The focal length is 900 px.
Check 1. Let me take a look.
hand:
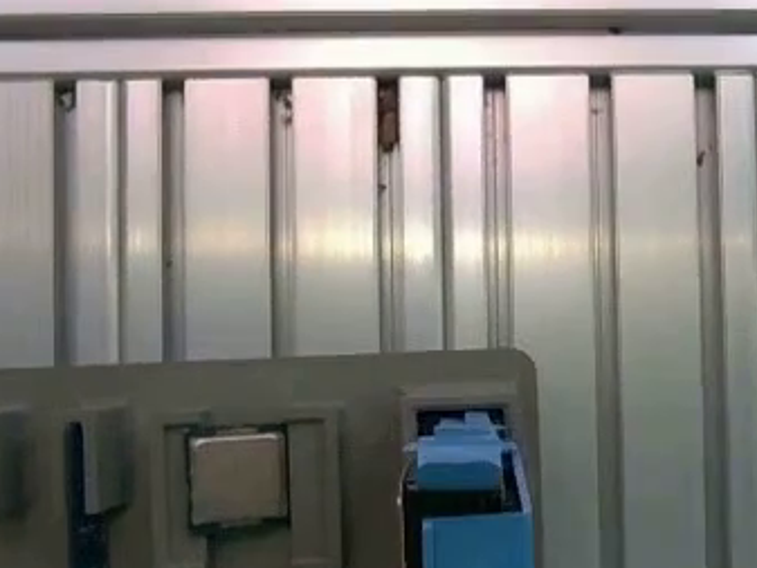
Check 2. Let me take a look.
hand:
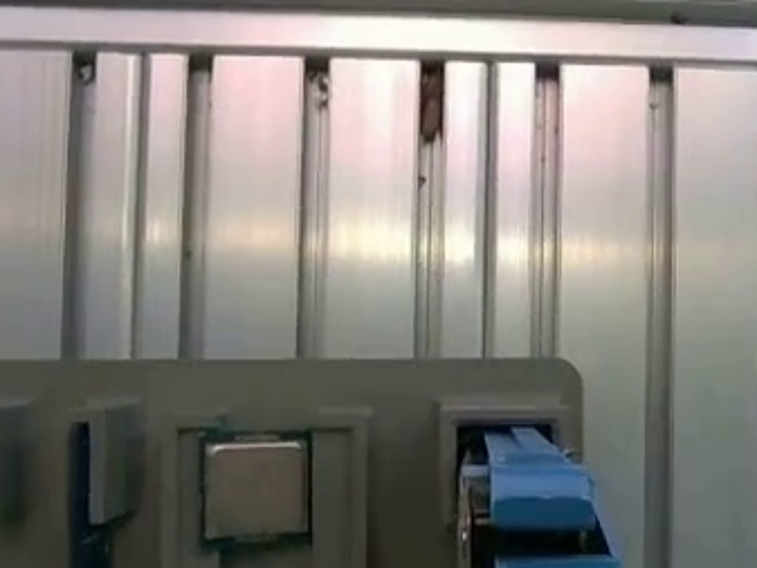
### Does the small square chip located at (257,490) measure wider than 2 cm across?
yes

